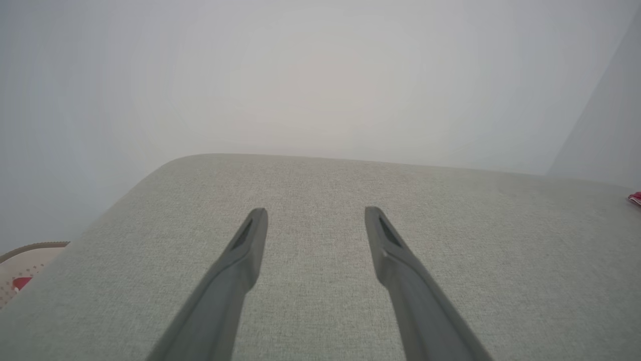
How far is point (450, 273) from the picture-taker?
0.256 meters

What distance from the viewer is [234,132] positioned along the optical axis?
671mm

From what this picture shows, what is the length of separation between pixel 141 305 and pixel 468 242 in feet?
1.159

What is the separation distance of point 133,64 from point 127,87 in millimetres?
64

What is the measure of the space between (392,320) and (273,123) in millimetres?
566

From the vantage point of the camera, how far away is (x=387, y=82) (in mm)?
604

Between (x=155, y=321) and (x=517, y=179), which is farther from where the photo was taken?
(x=517, y=179)

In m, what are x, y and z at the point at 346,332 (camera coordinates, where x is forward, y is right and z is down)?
(0.205, 0.023, 0.119)

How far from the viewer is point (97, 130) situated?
664 mm

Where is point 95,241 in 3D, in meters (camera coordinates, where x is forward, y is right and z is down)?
(0.284, -0.271, 0.060)

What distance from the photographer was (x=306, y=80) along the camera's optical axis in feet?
1.979

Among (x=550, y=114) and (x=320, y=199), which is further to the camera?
(x=550, y=114)

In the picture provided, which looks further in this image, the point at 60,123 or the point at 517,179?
the point at 60,123

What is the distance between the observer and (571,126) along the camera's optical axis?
2.155 feet

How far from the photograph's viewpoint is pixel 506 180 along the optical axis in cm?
44.8

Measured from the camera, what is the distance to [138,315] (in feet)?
0.676

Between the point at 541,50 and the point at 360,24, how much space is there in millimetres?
447
